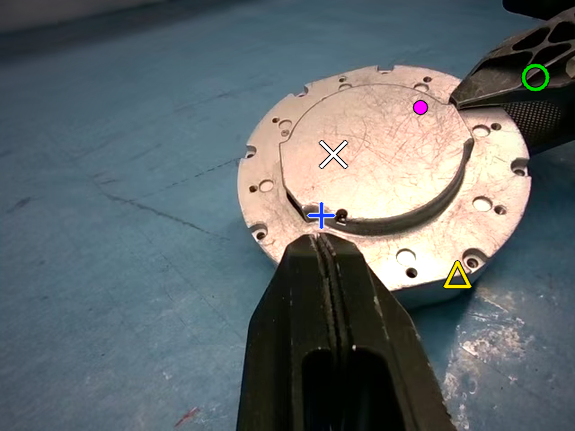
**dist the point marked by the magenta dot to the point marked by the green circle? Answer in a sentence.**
That's roughly 4 centimetres.

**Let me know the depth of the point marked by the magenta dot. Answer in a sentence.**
The camera is 13 centimetres from the point marked by the magenta dot.

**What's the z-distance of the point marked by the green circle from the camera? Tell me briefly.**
Approximately 12 centimetres.

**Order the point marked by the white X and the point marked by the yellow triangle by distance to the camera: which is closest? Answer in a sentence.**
The point marked by the yellow triangle is nearer.

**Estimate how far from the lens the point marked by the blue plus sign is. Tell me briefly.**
About 12 centimetres from the camera.

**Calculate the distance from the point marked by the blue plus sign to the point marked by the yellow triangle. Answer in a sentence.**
It's about 4 centimetres.

